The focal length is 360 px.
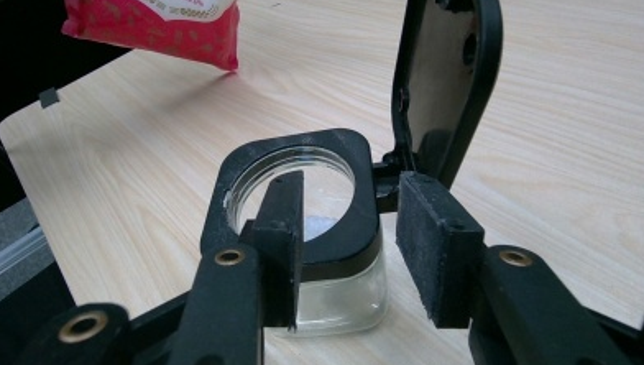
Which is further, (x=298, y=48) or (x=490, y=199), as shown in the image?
(x=298, y=48)

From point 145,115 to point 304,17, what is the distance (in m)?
0.237

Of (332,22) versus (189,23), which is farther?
(332,22)

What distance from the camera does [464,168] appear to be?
0.248 metres

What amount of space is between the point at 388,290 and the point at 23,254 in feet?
4.806

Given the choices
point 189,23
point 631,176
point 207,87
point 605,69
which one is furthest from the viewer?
point 207,87

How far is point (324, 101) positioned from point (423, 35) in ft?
0.692

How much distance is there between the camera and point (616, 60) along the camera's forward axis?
11.54 inches

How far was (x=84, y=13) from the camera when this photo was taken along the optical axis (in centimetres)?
28.9

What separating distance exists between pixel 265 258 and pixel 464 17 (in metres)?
0.076

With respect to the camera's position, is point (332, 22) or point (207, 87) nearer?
point (207, 87)

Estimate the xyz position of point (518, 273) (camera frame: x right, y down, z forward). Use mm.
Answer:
(36, 17, 65)

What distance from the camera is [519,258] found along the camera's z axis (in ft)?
0.231

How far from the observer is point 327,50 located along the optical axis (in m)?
0.395

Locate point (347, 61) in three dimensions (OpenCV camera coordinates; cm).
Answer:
(2.7, -12.6, 37.1)

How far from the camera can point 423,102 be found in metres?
0.128

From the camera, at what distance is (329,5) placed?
474mm

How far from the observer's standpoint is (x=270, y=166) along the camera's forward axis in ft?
0.576

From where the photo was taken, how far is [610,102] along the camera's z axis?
0.263m

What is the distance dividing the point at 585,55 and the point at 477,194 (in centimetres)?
18.8

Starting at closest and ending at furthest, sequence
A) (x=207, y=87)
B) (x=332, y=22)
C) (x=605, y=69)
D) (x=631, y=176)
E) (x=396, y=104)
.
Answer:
1. (x=396, y=104)
2. (x=631, y=176)
3. (x=605, y=69)
4. (x=207, y=87)
5. (x=332, y=22)

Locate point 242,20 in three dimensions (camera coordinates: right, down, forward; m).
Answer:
(-0.112, -0.228, 0.498)

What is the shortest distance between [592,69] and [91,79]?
56.1cm
